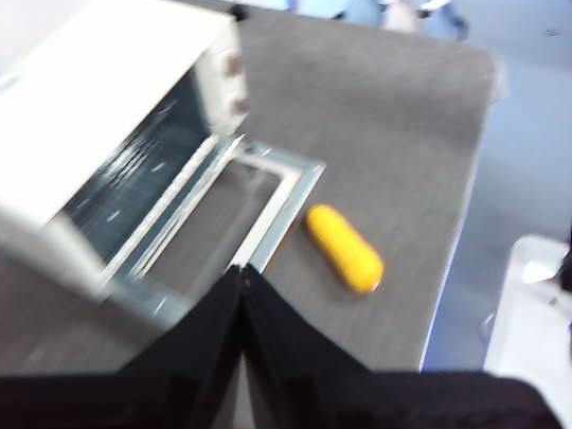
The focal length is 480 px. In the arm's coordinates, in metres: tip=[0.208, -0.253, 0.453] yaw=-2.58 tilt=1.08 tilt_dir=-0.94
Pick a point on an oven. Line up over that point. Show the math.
Oven: at (96, 130)
Going straight down, the gripper lands: below the image
Offset right in the image: about -0.186 m
Offset up in the image: about 0.322 m
Image right, in the arm's axes = (cos(yaw), sin(yaw)) = (cos(-2.58), sin(-2.58)) = (-0.846, -0.533)
Image up, in the arm's axes = (-sin(yaw), cos(yaw)) = (0.533, -0.846)
Move = offset right * image right + offset up * image up = -0.186 * (-0.846, -0.533) + 0.322 * (0.533, -0.846) = (0.329, -0.173) m
Goal = tip + move = (0.208, -0.253) + (0.329, -0.173) = (0.537, -0.426) m
Length of the move = sqrt(0.329^2 + (-0.173)^2) = 0.372 m
Lined up before the move (within 0.02 m)? 0.372 >= 0.02, so no
